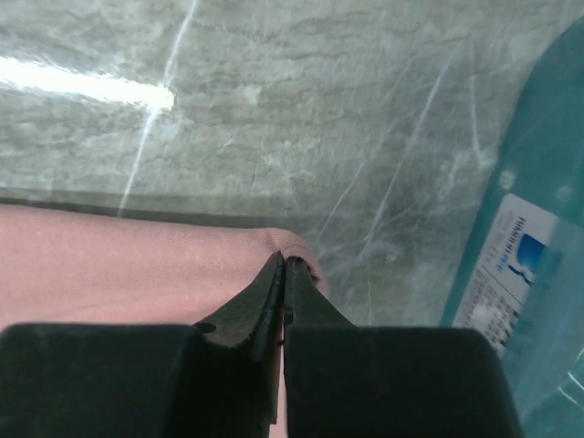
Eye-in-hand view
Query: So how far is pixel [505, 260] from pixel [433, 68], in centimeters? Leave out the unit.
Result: 9.0
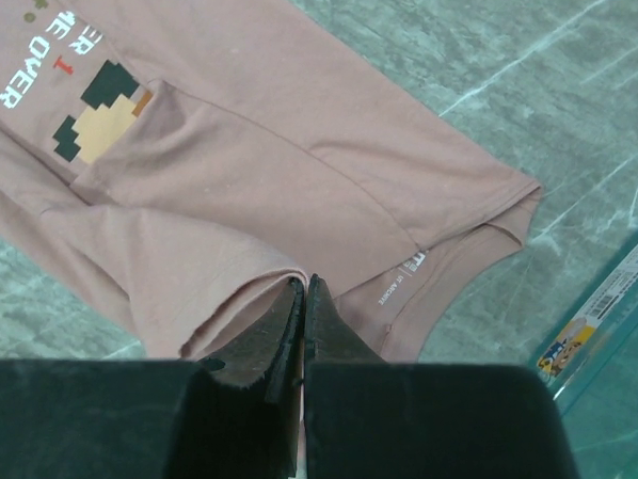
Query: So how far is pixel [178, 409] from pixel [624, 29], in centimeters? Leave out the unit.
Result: 40.7
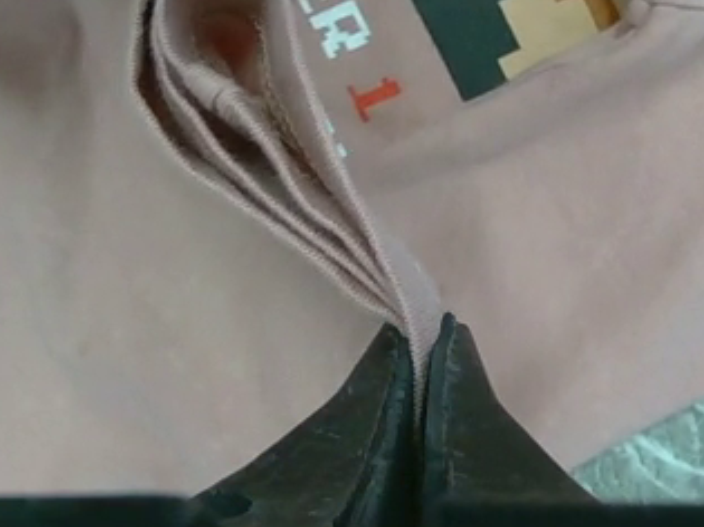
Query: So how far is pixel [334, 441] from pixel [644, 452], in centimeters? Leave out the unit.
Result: 16.8
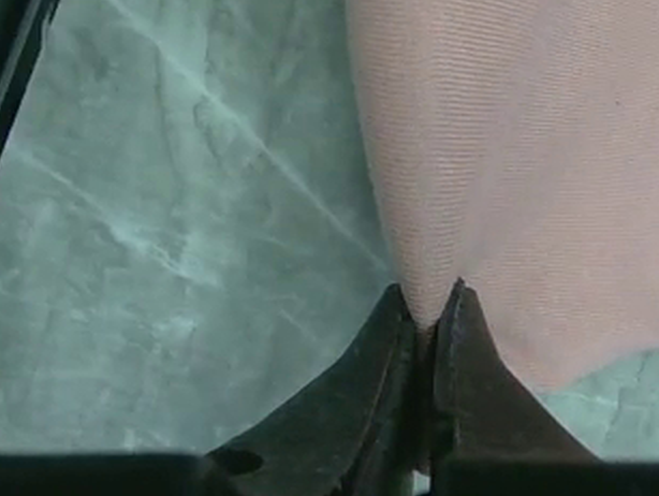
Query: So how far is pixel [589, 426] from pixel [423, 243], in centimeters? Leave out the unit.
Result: 9.4
